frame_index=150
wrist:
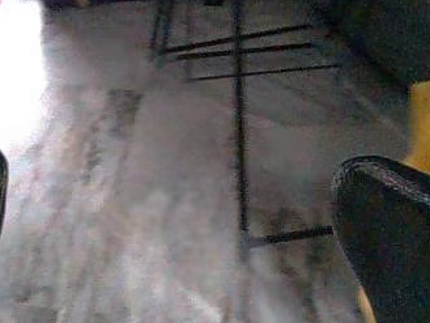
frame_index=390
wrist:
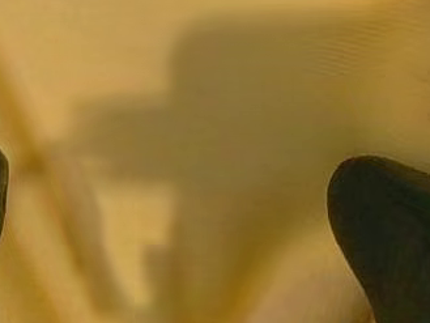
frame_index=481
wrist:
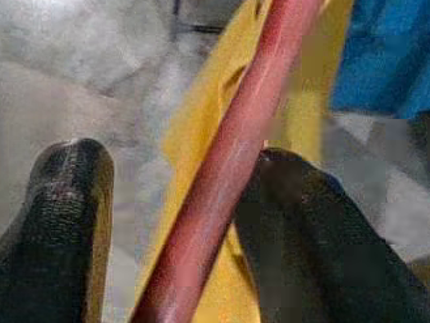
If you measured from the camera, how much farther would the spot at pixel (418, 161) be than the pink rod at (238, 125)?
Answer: The spot at pixel (418, 161) is 1.121m farther back.
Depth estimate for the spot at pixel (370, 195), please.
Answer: I'd say 1.108m.
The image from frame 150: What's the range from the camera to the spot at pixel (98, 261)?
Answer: Around 1.028m.
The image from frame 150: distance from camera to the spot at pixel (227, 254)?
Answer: About 1.073m from the camera.
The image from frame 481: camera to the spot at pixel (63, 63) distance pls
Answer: 1.219m, roughly.
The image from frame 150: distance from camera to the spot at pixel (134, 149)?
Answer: The camera is 1.293m from the spot at pixel (134, 149).
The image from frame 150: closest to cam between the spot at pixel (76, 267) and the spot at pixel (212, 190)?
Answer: The spot at pixel (76, 267) is closer to the camera.
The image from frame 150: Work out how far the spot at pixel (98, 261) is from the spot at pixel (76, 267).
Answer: Around 0.045m.
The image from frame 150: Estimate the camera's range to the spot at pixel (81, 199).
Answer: That's 1.148m.
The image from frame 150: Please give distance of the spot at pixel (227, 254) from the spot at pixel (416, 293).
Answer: Best guess: 1.003m.
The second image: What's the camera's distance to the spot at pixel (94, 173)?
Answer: Roughly 0.170m from the viewpoint.
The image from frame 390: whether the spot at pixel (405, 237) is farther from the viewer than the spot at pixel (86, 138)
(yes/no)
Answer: No
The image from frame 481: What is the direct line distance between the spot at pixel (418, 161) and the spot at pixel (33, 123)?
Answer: Just about 0.822m.
